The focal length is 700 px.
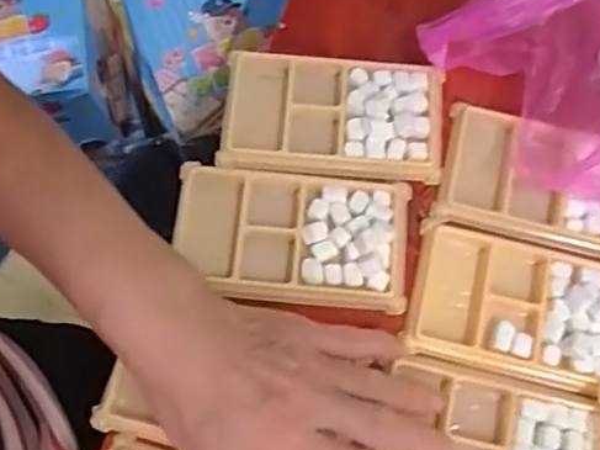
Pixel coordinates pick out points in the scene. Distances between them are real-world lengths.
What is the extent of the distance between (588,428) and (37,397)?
13.01 inches

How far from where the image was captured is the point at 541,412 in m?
0.386

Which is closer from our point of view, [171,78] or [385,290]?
[385,290]

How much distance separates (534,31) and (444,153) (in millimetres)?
97

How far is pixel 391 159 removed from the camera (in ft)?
1.410

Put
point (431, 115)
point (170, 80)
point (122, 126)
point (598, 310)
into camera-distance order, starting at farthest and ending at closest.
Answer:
point (122, 126), point (170, 80), point (431, 115), point (598, 310)

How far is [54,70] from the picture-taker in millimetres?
602

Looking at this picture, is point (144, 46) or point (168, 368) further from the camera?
point (144, 46)

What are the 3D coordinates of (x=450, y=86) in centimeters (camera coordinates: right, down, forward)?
(9.9, -9.1, 45.8)

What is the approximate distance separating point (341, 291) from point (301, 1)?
0.667ft

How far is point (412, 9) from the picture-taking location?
1.564ft

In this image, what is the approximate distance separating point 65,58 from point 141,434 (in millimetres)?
352

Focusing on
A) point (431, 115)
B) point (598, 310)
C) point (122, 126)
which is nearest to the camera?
point (598, 310)

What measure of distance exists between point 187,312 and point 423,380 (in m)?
0.142

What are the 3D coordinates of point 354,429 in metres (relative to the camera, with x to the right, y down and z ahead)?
(0.027, 0.101, 0.349)

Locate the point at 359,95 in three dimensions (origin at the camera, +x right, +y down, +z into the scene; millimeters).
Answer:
(37, -81, 437)

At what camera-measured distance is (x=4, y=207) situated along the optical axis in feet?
1.077

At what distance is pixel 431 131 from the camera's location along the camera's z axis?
0.443 m

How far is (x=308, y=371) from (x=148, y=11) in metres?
0.407

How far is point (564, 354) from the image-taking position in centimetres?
39.2

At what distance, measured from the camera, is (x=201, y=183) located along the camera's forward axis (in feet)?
1.396

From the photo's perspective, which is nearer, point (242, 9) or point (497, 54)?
point (497, 54)

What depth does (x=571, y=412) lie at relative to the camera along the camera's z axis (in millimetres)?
387
